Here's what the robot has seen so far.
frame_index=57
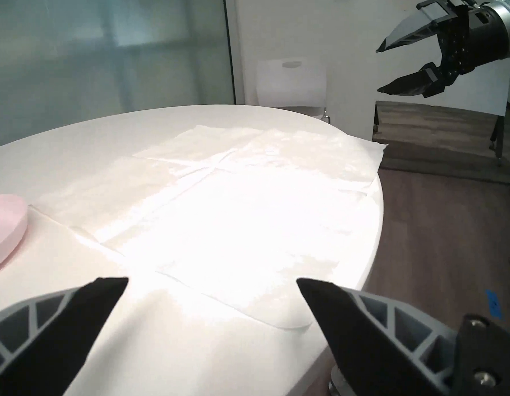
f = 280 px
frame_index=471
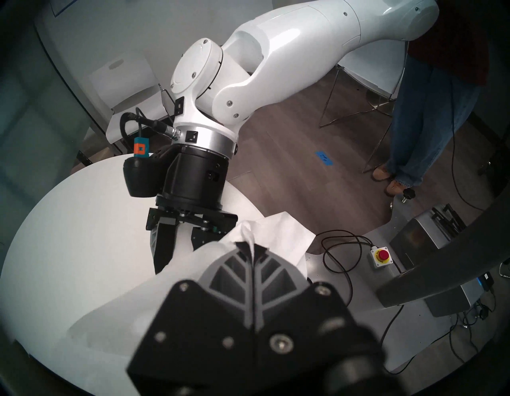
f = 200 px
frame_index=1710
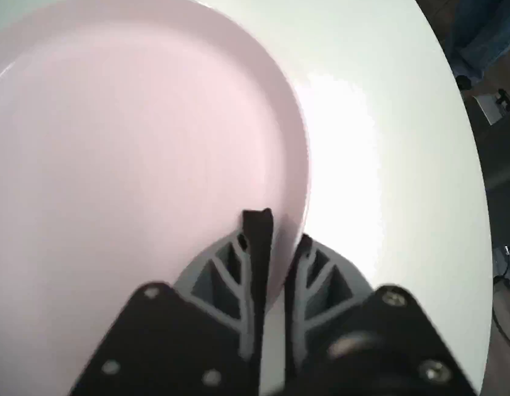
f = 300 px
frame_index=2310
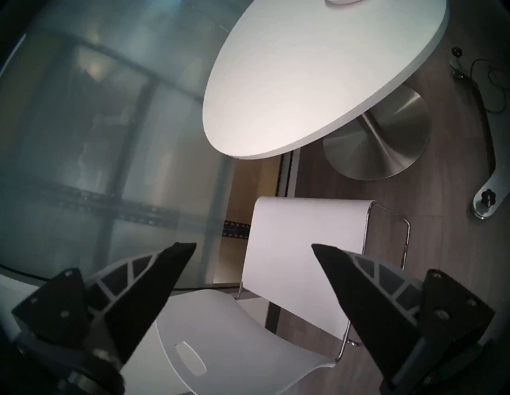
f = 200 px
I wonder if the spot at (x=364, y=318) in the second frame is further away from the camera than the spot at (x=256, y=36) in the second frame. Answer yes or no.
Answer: yes
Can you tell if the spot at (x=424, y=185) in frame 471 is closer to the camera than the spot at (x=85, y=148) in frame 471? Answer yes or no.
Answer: yes
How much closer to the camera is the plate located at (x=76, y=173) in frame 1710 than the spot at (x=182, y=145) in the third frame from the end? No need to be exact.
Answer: 7 centimetres
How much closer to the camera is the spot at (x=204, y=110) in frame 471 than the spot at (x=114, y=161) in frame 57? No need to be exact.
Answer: 17 centimetres
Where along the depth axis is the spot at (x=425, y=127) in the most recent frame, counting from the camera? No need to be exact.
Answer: 78 centimetres
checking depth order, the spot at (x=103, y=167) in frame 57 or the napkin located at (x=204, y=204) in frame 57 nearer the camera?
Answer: the napkin located at (x=204, y=204) in frame 57
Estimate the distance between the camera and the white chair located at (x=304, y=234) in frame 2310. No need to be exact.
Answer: 60 centimetres
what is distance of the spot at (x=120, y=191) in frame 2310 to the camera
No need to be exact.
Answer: 69 centimetres
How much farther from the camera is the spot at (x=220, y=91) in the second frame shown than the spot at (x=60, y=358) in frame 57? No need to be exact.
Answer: 14 centimetres
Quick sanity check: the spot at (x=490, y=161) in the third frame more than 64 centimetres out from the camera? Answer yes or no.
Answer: no
